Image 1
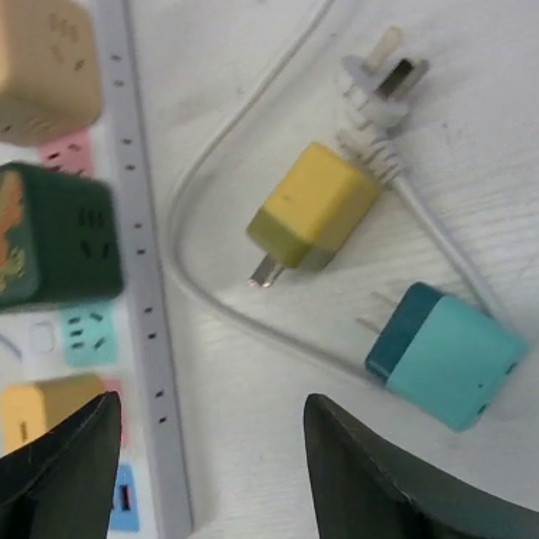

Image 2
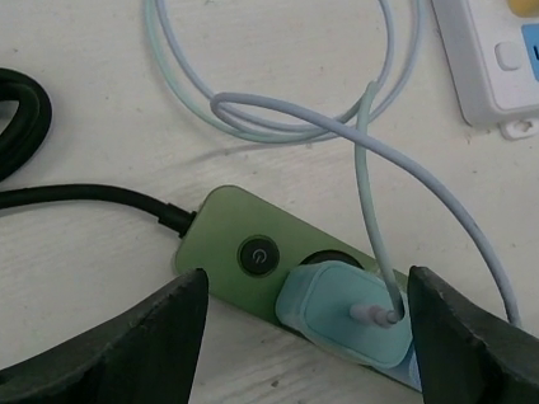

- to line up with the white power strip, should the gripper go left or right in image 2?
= right
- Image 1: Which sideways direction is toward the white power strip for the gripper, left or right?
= left
